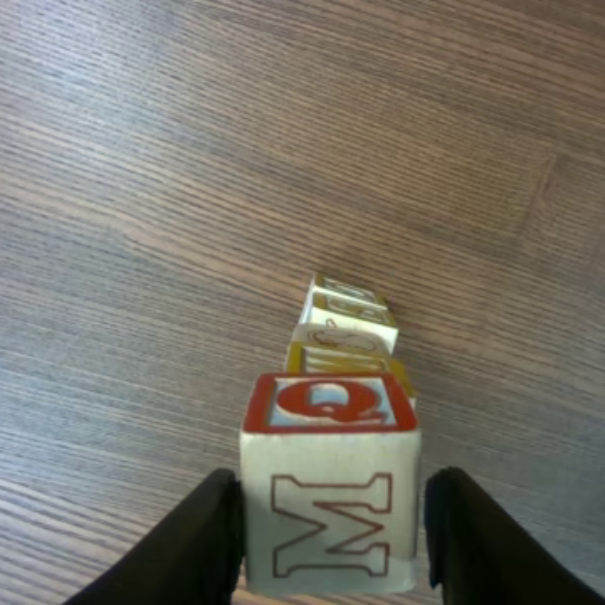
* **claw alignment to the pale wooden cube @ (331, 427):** Left by 0.1 centimeters; up by 1.4 centimeters
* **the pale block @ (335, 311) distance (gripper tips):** 9.1 centimeters
